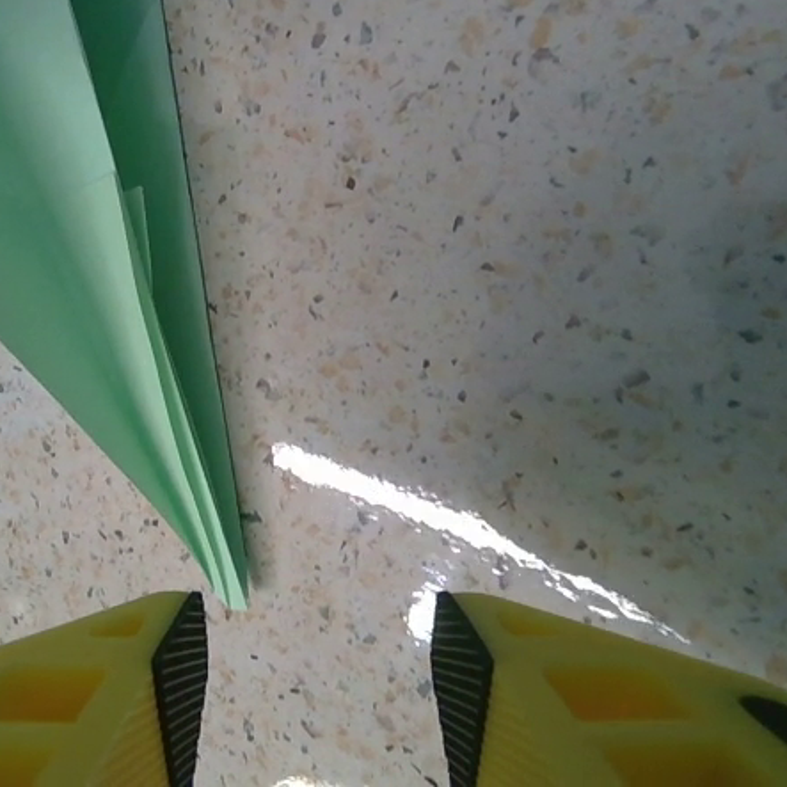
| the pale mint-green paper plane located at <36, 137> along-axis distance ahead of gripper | 98 mm |
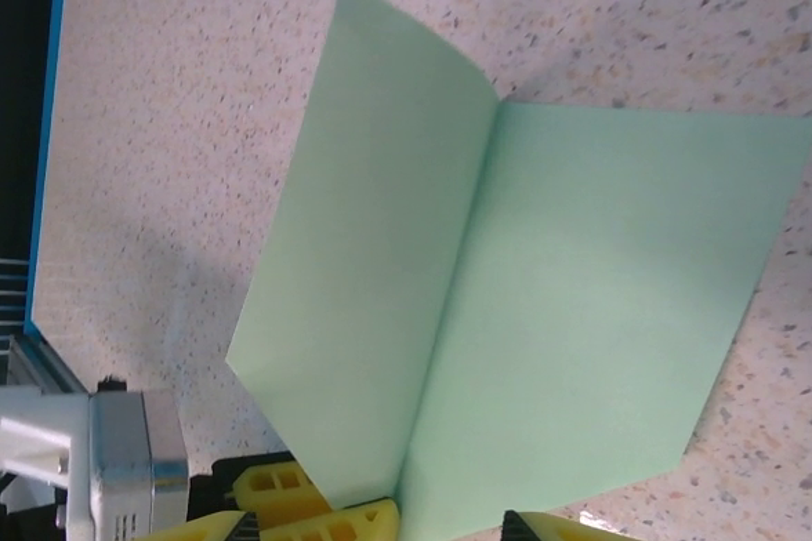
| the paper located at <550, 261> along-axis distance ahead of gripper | 106 mm |
